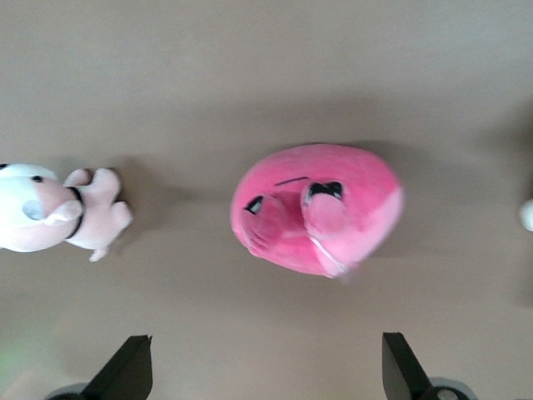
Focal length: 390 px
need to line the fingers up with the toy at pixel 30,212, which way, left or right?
left
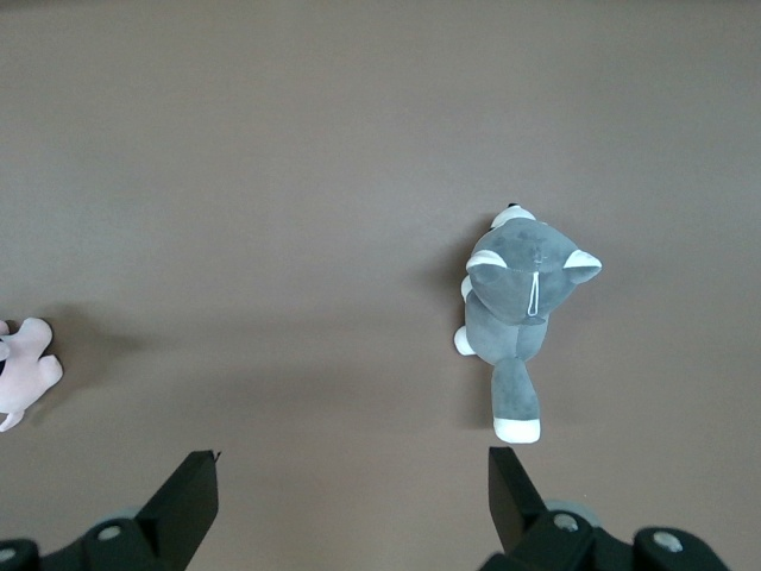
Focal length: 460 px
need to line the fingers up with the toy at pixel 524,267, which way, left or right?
right
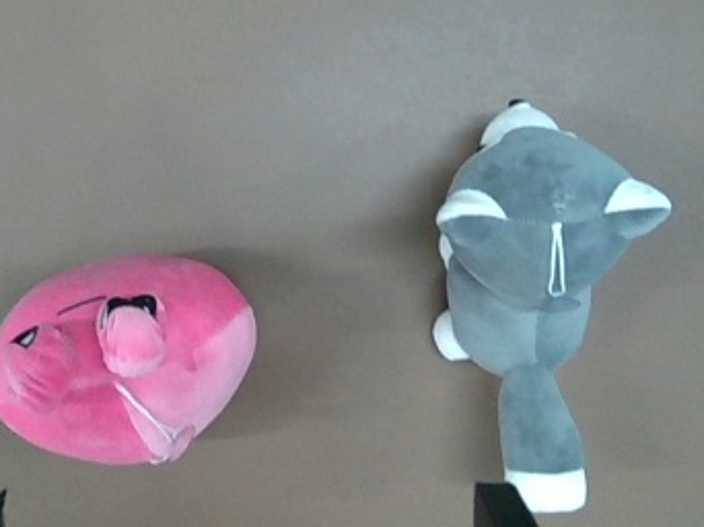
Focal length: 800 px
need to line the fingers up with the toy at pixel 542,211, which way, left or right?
right
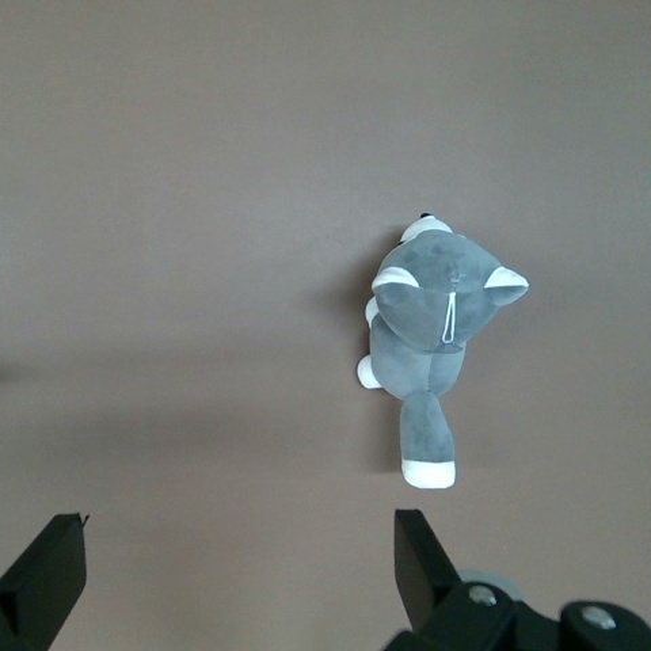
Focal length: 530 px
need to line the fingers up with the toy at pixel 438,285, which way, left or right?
right
